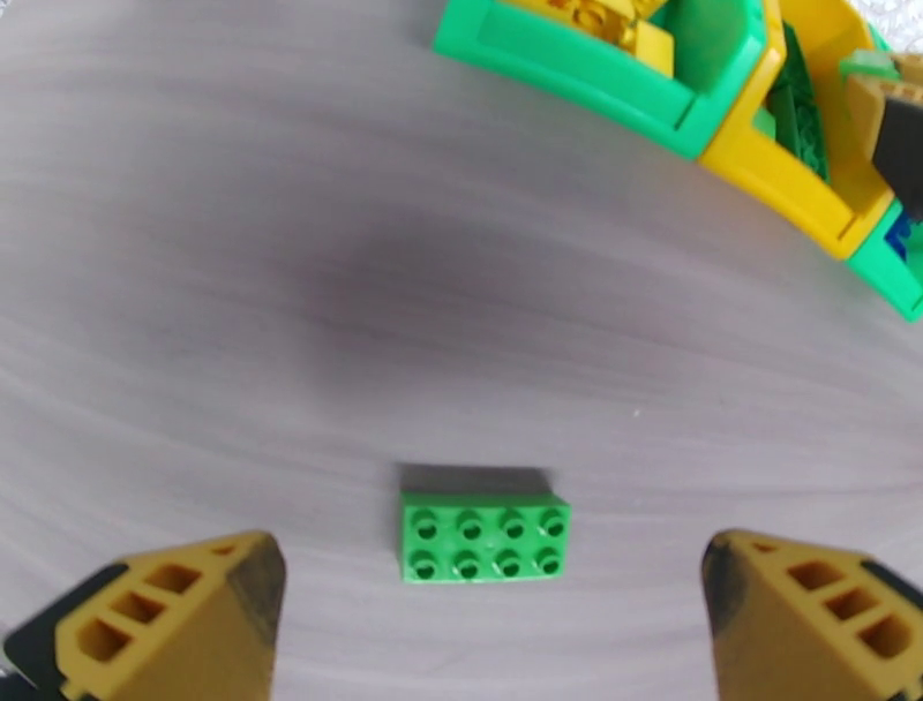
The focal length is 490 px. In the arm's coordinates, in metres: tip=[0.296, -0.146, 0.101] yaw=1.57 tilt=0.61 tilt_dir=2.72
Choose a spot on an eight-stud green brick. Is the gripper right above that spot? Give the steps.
Eight-stud green brick: at (459, 539)
Spot straight below the gripper: (421, 478)
Error right in the image ≈ 0.010 m
Error up in the image ≈ -0.019 m
Image right, in the arm's axes = (cos(yaw), sin(yaw)) = (cos(1.57), sin(1.57)) = (0.001, 1.000)
Image up, in the arm's axes = (-sin(yaw), cos(yaw)) = (-1.000, 0.001)
Move = error right × image right + error up × image up = 0.010 × (0.001, 1.000) + (-0.019) × (-1.000, 0.001) = (0.019, 0.010) m
Goal = tip + move = (0.296, -0.146) + (0.019, 0.010) = (0.315, -0.136) m
Length of the move = √(0.019² + 0.010²) = 0.021 m
Lined up (within 0.02 m)? 0.021 ≥ 0.02, so no
